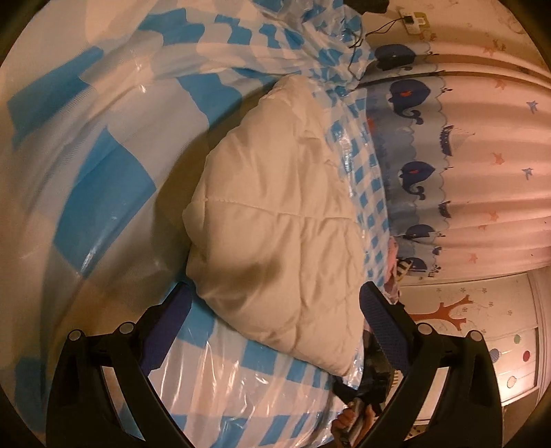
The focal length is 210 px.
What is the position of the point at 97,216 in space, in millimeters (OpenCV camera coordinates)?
(-68, -3, 62)

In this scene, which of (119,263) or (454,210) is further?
(454,210)

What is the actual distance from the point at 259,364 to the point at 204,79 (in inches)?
9.74

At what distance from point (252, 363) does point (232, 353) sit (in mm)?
34

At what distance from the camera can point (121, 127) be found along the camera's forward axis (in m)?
0.07

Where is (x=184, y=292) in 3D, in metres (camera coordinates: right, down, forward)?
(-0.044, 0.034, 0.095)

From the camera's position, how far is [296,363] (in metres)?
0.24

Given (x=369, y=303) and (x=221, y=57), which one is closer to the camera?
(x=369, y=303)

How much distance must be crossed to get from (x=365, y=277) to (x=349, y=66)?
81.2cm

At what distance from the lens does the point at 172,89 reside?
0.10m

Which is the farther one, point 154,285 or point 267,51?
point 267,51

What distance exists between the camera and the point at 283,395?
202 millimetres

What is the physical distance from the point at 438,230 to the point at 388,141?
612mm

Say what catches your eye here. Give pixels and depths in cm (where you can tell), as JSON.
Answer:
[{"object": "blue-and-white checked plastic sheet", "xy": [103, 165], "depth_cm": 6.4}, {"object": "painted cupboard", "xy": [515, 363]}, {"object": "whale-print curtain", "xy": [413, 165], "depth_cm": 92.6}, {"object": "cream quilted garment", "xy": [279, 220]}]

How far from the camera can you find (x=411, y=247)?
1.33 m

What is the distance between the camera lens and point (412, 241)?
1297 millimetres

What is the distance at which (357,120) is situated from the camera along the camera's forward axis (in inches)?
25.74

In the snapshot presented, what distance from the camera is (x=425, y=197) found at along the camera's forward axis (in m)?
0.99
